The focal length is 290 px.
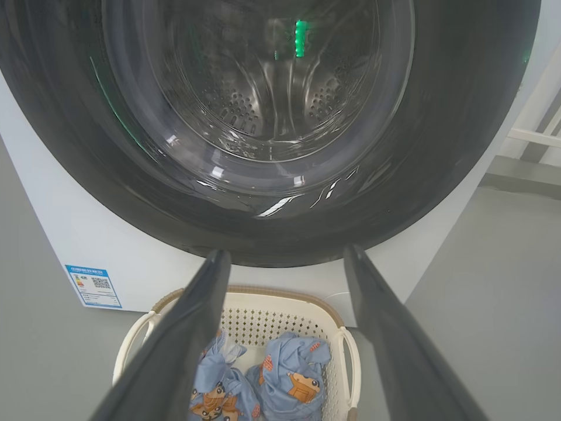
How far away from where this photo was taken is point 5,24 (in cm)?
23.9

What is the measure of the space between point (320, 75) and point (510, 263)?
82.7 centimetres

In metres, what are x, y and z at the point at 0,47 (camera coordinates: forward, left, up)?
(0.249, 0.251, 0.146)

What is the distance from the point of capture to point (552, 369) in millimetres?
529

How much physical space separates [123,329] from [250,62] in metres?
0.494

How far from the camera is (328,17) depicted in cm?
27.3

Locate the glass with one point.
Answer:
(272, 93)

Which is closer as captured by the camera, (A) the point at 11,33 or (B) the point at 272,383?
(A) the point at 11,33

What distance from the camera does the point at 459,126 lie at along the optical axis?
262mm

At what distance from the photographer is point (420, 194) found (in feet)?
1.010

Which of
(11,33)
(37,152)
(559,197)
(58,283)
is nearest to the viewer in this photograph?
(11,33)

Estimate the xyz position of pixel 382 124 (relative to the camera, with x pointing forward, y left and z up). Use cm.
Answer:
(30.3, -11.1, 9.3)

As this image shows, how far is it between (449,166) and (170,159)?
31.1 cm

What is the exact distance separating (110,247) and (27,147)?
0.164m

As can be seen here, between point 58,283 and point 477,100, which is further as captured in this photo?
point 58,283

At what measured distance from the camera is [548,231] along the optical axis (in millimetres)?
923

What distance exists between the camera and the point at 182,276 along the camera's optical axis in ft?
1.517

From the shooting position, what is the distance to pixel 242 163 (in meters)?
0.380
